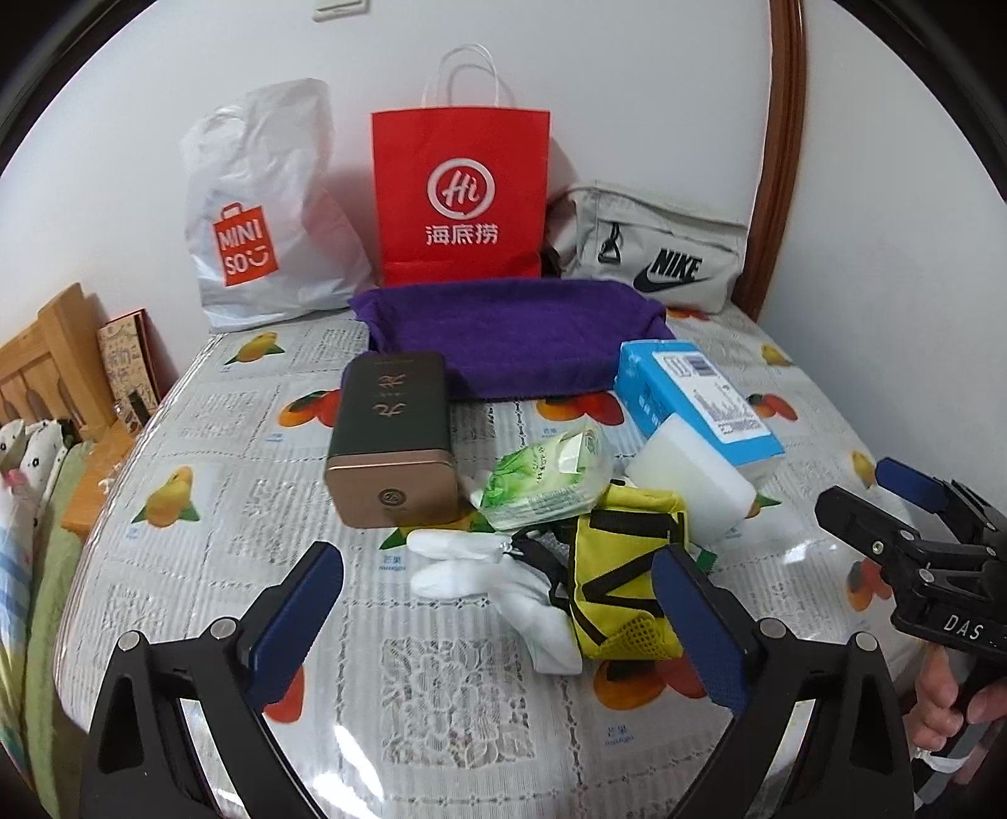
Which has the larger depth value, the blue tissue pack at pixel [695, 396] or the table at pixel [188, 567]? I think the blue tissue pack.
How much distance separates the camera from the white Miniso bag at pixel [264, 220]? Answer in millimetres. Approximately 333 millimetres.
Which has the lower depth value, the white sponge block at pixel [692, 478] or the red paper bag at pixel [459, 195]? The white sponge block is nearer the lens.
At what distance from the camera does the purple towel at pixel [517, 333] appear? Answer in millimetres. I'd say 441 millimetres.
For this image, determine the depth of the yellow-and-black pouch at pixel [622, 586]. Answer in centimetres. Roughly 19.8 centimetres.
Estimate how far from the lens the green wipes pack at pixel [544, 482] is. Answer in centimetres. The camera is 20.9 centimetres from the green wipes pack at pixel [544, 482].
